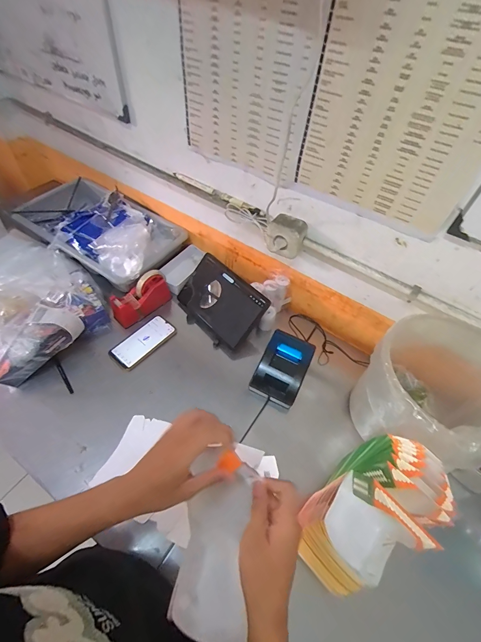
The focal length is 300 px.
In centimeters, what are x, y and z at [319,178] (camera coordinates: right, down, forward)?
(15.7, -28.2, 59.0)

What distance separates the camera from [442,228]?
0.524 meters

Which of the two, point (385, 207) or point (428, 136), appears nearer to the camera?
point (428, 136)

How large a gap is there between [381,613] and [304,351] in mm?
961

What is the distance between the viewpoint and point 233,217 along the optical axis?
751mm

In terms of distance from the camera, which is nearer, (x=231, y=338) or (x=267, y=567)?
(x=267, y=567)

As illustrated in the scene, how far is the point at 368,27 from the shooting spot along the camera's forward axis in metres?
0.409

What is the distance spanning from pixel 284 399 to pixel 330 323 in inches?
10.86

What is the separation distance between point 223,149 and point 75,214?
540mm

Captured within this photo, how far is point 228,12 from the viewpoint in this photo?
487 mm

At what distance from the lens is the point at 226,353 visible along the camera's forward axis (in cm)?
81.1

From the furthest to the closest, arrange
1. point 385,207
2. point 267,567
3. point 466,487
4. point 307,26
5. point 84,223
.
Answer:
point 84,223 → point 466,487 → point 385,207 → point 307,26 → point 267,567

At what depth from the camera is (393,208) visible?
55.1cm

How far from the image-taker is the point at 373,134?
488mm

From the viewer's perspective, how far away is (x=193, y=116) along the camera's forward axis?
665mm

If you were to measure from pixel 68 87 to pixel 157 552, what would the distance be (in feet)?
3.950

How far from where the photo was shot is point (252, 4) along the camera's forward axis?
45.9 centimetres

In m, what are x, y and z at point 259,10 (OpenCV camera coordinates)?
(0.030, -0.481, 0.463)

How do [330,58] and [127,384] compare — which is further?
[127,384]

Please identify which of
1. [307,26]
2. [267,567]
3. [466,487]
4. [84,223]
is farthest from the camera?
[84,223]

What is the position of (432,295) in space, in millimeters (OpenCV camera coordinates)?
(394, -52, 612)

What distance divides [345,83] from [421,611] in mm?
1399

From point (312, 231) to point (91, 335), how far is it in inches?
24.70
